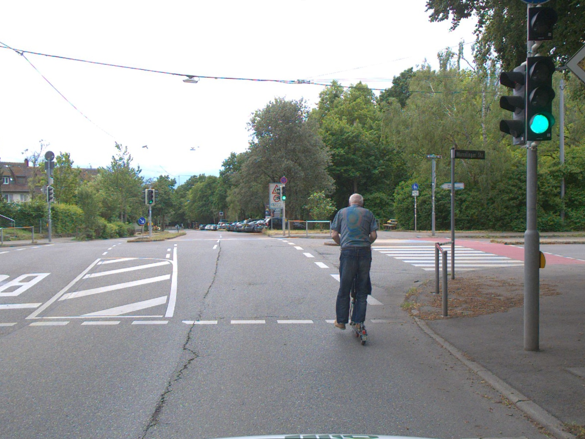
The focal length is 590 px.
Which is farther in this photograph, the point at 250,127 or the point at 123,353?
the point at 250,127

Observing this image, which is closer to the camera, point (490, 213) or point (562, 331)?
point (562, 331)

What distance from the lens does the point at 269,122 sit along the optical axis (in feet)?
161

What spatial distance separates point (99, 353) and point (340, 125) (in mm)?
50673

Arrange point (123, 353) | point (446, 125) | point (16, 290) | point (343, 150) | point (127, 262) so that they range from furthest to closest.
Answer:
point (343, 150) → point (446, 125) → point (127, 262) → point (16, 290) → point (123, 353)

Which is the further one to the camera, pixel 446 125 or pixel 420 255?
pixel 446 125

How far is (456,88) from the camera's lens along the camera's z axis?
140ft

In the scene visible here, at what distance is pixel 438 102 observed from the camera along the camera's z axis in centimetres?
4086

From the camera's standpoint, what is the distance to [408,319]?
887 cm

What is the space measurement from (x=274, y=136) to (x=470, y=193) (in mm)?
16067

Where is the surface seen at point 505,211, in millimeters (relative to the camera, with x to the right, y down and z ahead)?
(13088, -457, 36176)

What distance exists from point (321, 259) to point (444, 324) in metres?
10.3

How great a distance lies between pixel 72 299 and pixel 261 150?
121 ft

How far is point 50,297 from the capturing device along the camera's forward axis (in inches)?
434

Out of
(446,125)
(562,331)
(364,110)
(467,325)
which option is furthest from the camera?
(364,110)

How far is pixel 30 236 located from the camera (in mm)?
39244

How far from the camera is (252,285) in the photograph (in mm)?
12864

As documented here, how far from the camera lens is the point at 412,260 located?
1864cm

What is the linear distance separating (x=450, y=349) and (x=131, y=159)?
178 feet

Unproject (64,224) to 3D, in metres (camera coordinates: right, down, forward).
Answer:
(-18.57, 0.36, 48.29)

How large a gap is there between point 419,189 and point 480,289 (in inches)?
1019

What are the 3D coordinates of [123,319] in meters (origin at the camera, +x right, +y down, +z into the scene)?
(-2.49, 1.40, 8.72)

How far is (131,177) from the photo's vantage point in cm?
5870
